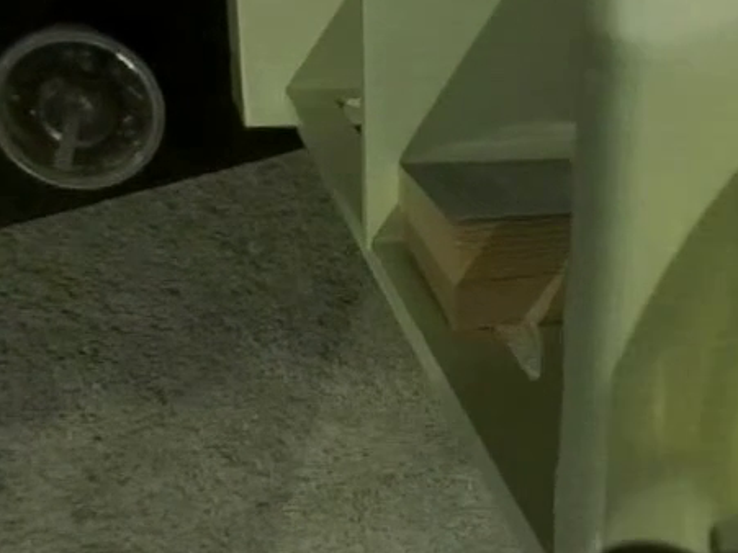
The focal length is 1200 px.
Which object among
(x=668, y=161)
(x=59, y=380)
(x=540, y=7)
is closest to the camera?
(x=668, y=161)

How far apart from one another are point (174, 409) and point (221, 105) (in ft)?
2.037

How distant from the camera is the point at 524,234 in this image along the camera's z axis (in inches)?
17.13

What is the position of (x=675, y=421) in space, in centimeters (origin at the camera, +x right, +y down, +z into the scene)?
(4.9, 2.3, 18.7)

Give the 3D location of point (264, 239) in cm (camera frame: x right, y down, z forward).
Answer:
(-11.2, -4.0, 141.5)

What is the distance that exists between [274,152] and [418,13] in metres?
0.447

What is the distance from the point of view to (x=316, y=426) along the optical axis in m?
1.508

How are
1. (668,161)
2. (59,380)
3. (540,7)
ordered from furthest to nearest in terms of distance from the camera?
(59,380), (540,7), (668,161)

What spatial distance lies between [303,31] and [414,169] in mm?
346

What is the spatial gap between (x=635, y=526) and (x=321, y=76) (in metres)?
0.676

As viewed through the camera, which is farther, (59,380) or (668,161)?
(59,380)

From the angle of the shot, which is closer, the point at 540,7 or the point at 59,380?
the point at 540,7

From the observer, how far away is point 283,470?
1.520 meters

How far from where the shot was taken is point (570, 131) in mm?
531

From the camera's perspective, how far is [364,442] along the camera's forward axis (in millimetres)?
1528

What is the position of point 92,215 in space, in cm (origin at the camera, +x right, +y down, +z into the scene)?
(-28.3, -6.3, 137.4)

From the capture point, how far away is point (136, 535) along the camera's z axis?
1513mm

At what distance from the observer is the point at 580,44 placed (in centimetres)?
17.3

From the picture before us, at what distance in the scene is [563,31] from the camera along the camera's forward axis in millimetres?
520

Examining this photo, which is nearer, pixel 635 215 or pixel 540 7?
pixel 635 215

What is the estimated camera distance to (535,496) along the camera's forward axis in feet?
1.047

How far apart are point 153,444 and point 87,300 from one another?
0.625 ft
